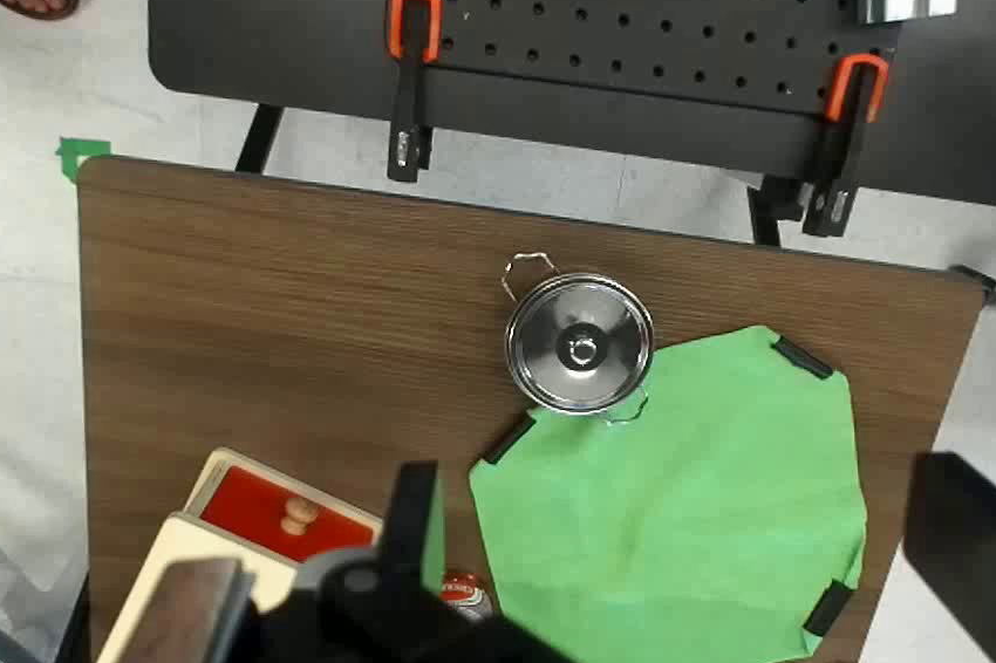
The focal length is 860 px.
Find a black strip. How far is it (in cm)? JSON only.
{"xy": [837, 595], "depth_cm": 70.9}
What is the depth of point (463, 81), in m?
0.552
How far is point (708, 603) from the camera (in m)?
0.713
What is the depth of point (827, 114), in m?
0.544
